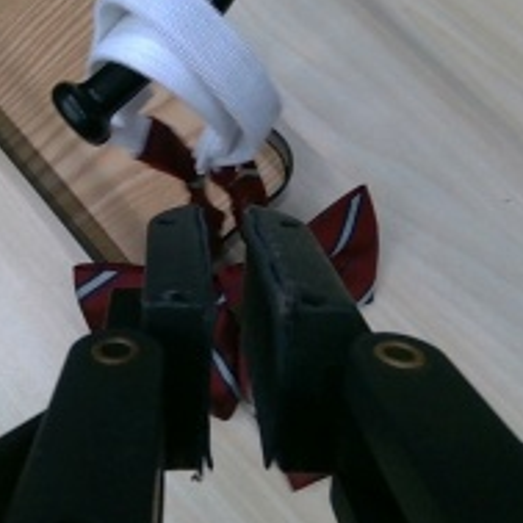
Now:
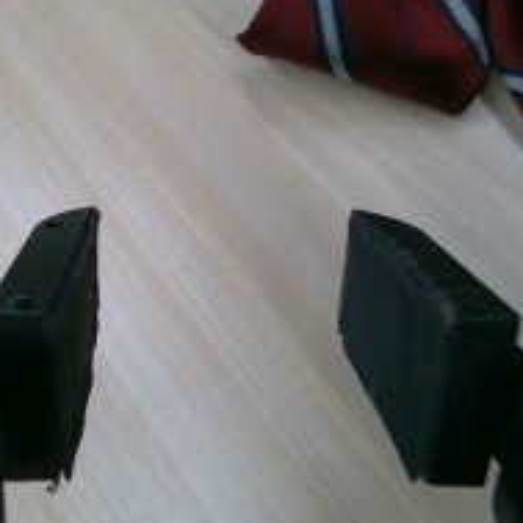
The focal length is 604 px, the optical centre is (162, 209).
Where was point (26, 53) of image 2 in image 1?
out of view
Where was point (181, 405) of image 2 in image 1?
out of view
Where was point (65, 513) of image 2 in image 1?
out of view
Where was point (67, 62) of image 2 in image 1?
out of view
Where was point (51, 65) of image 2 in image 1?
out of view
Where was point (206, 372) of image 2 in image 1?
out of view
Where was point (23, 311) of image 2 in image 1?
on the gripper
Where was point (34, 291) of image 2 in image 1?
on the gripper
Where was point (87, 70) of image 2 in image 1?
out of view
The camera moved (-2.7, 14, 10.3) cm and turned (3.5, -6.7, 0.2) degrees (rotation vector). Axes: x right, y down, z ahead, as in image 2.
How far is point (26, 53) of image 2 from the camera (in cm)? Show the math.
Same point in image 1: out of view, so can't triangulate
Depth by eye ~ 21.7 cm
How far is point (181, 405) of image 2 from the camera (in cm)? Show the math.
Same point in image 1: out of view, so can't triangulate
Depth by eye ~ 17.2 cm
